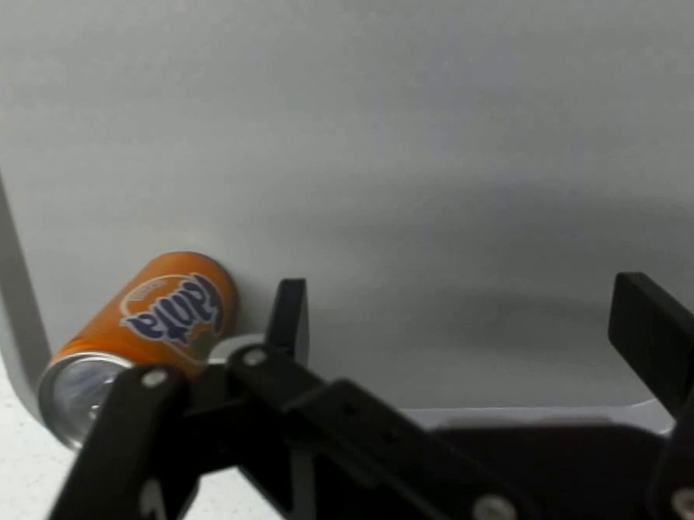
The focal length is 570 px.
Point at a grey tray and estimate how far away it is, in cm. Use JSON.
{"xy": [450, 137], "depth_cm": 28.6}
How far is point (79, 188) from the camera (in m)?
0.307
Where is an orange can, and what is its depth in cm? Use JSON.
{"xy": [164, 321], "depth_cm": 24.9}
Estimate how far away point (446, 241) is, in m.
0.305
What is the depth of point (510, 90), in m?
0.277
